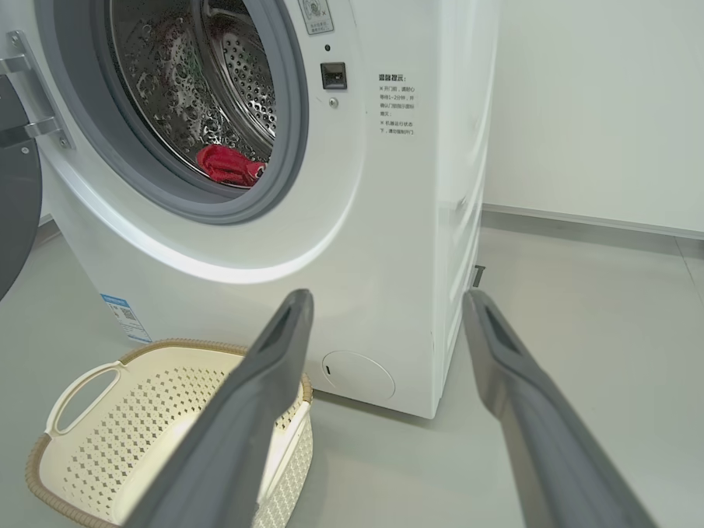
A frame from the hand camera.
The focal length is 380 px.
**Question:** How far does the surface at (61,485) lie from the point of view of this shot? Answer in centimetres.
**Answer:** Approx. 40.9 cm.

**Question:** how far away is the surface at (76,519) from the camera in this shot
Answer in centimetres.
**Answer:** Approx. 34.3 cm.

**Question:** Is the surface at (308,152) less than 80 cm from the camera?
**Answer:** Yes.

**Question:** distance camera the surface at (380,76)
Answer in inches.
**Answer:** Approx. 11.3 in.

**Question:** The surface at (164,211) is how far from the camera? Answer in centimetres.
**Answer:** Approx. 49.9 cm.

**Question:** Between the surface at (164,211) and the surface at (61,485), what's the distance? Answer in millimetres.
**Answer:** Approx. 327 mm.

